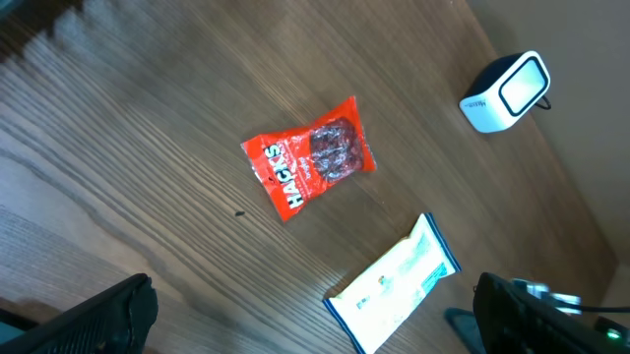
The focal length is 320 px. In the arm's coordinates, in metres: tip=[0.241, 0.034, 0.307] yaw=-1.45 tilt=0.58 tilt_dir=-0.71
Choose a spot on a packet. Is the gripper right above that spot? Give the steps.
Packet: pixel (302, 157)
Going straight down, the gripper lands at: (198, 185)
Error right in the picture ≈ 0.124 m
Error up in the picture ≈ 0.034 m
Picture right, in the arm's axes = (cos(yaw), sin(yaw)) = (cos(-1.45), sin(-1.45)) = (0.121, -0.993)
Picture up, in the arm's axes = (-sin(yaw), cos(yaw)) = (0.993, 0.121)
Move = error right · picture right + error up · picture up = 0.124 · (0.121, -0.993) + 0.034 · (0.993, 0.121) = (0.049, -0.119) m
Target = tip + move = (0.241, 0.034) + (0.049, -0.119) = (0.290, -0.085) m
Length of the move = √(0.049² + (-0.119)²) = 0.129 m
Lined up (within 0.02 m)? 0.129 ≥ 0.02, so no
